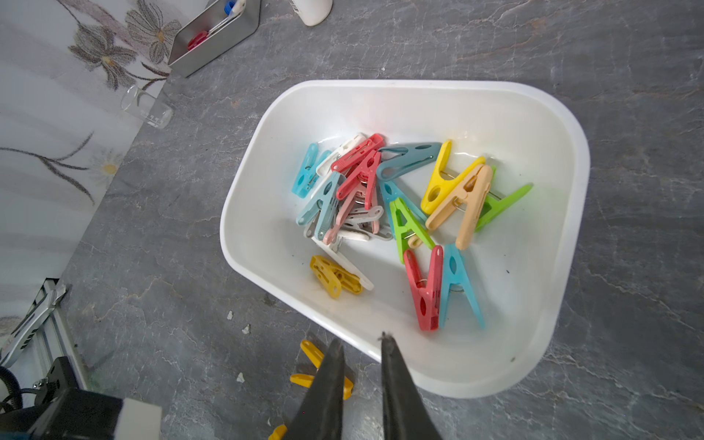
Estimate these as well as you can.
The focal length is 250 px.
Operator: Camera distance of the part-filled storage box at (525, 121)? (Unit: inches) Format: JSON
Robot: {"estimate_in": 5.8}
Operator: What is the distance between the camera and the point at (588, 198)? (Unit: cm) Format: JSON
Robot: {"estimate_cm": 16.7}
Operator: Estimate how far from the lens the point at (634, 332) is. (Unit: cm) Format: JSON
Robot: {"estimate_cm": 14.2}
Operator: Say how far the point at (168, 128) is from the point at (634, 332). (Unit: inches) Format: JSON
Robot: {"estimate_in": 25.4}
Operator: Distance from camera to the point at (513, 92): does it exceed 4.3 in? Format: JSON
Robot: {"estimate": true}
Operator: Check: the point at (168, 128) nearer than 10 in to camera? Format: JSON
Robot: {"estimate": false}
